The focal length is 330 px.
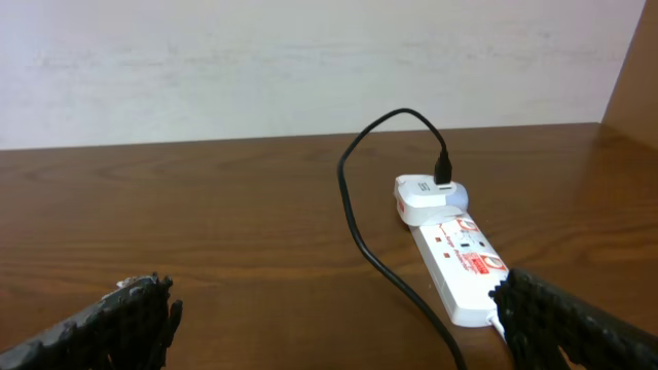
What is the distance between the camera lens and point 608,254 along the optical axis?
33.7 cm

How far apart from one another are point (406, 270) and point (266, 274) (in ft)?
0.442

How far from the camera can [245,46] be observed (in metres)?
0.531

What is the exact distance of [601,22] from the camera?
1.780 ft

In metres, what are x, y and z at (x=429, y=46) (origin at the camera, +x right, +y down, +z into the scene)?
(0.171, -0.226, 0.549)

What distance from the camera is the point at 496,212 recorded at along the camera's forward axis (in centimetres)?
39.9

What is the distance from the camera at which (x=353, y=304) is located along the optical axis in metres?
0.290

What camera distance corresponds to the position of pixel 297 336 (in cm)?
26.6

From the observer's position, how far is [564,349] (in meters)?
0.068

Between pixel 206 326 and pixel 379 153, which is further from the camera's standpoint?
pixel 379 153

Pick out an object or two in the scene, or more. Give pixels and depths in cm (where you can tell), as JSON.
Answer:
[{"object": "socket", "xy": [463, 262], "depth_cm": 29.6}, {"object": "adapter", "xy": [427, 196], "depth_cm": 33.3}, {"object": "black cable", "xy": [352, 222]}]

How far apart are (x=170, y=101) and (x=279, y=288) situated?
1.351ft

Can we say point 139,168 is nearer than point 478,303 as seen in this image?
No

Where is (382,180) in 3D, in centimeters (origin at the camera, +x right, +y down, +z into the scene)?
(7.9, -0.5, 46.5)

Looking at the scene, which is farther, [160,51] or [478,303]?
[160,51]

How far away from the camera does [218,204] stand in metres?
0.428

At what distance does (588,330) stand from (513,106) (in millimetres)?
645

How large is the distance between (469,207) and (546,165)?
7.08 inches
